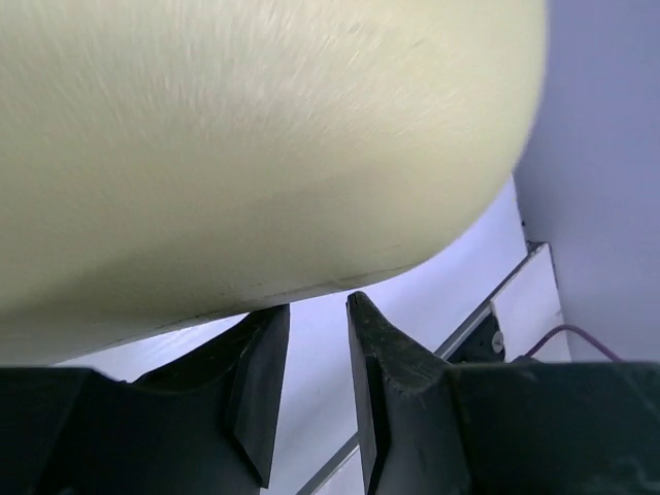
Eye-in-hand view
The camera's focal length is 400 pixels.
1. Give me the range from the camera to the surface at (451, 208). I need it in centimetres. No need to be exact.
9
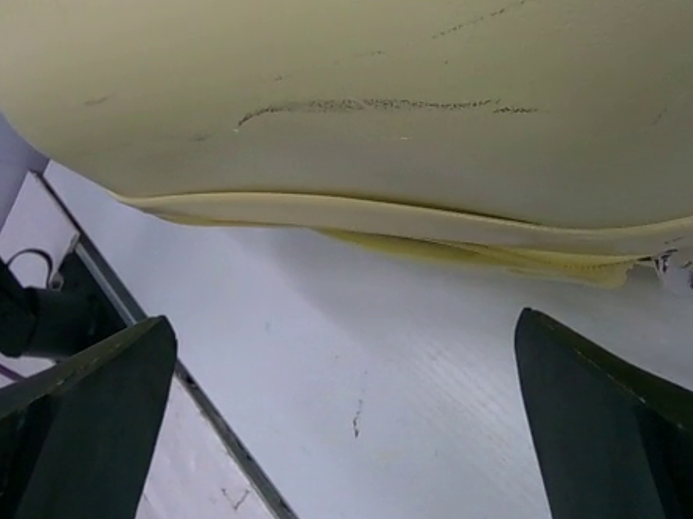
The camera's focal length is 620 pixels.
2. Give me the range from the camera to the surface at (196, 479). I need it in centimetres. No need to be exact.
44
